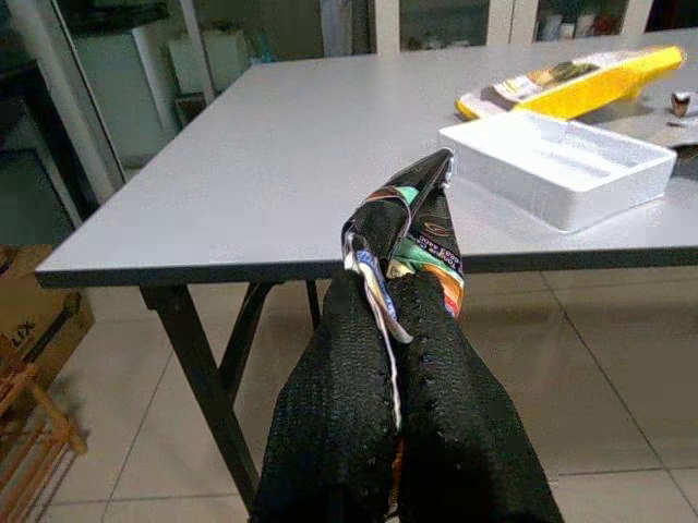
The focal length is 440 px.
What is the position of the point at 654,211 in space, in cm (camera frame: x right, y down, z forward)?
(22.6, -3.3, 32.3)

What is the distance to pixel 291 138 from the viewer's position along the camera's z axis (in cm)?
52.3

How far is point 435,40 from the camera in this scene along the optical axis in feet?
4.054

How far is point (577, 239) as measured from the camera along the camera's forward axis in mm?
304

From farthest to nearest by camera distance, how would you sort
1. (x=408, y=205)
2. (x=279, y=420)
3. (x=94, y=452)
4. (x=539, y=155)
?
(x=94, y=452) > (x=539, y=155) > (x=408, y=205) > (x=279, y=420)

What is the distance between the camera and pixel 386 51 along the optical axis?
120.3 centimetres

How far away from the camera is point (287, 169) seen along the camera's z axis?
0.450 metres

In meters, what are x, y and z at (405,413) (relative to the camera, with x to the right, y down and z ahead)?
(0.008, 0.022, 0.063)

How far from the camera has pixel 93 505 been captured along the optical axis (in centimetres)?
90.4

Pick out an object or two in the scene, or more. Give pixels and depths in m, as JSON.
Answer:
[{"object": "flimsy wrapper", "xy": [419, 234], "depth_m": 0.129}]

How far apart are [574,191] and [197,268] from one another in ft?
0.889

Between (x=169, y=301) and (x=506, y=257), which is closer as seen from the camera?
(x=506, y=257)

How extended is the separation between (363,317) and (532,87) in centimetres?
47.8

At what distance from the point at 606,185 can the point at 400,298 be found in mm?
287

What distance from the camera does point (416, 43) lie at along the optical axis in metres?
1.236

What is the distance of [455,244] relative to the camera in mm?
135

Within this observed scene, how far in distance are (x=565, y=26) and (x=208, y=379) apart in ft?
4.402

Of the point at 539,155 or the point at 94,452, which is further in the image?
the point at 94,452
